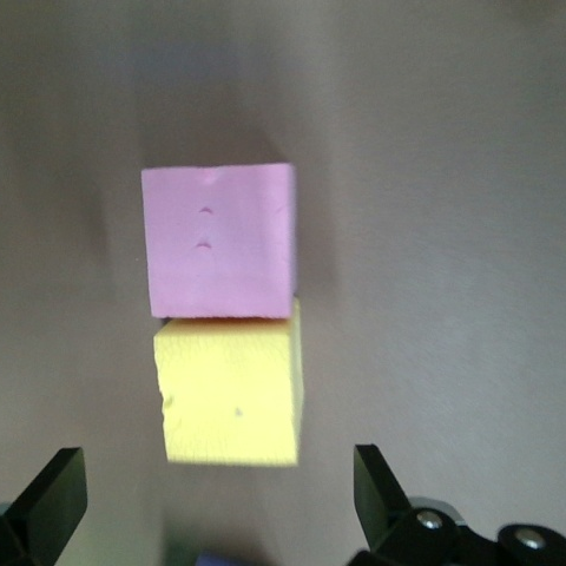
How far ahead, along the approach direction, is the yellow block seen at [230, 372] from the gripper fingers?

2.8 cm

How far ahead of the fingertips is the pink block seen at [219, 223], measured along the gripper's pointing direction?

2.4 cm

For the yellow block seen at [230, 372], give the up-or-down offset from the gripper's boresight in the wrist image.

2.1 cm up

